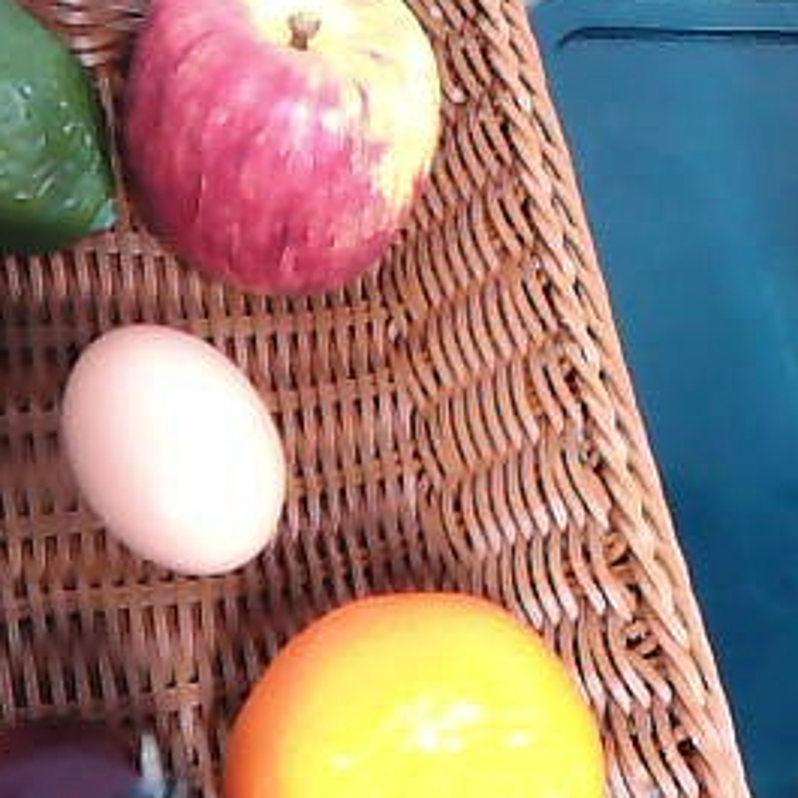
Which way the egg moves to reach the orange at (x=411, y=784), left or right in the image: right.
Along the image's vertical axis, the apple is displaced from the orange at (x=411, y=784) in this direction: up.
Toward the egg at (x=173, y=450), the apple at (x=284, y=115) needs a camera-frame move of 0.023 m to the left, 0.070 m down and 0.002 m back.
